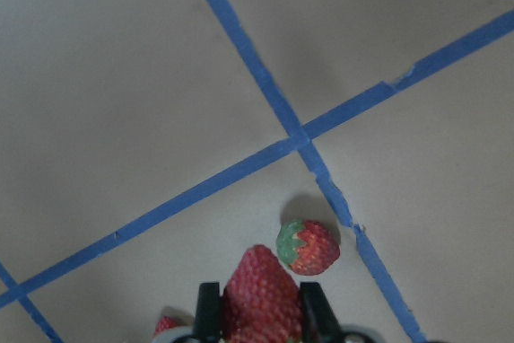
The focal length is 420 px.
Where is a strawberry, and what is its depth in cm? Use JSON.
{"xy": [261, 303], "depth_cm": 13.7}
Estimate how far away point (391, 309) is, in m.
0.26
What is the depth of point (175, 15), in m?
0.23
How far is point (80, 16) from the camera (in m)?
0.23
